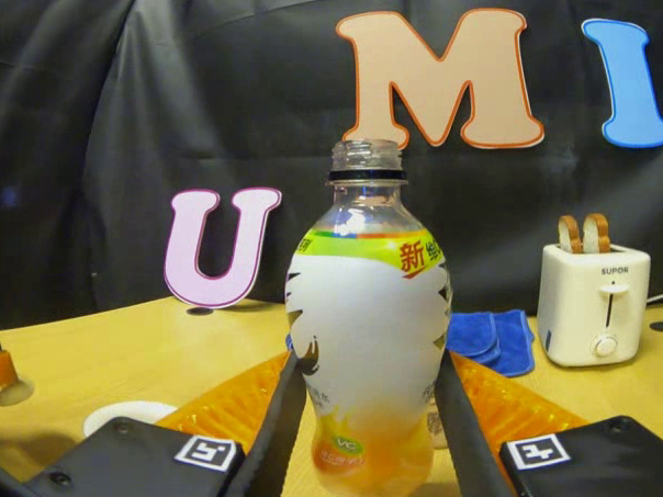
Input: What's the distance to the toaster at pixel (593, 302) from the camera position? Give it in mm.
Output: about 335 mm
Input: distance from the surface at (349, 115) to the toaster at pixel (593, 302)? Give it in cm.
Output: about 55.2 cm
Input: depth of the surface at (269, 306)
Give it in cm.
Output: about 76.6 cm
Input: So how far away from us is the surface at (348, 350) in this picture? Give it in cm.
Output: about 10.7 cm
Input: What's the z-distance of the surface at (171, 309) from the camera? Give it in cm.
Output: about 72.7 cm
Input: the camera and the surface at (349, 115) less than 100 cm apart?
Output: yes
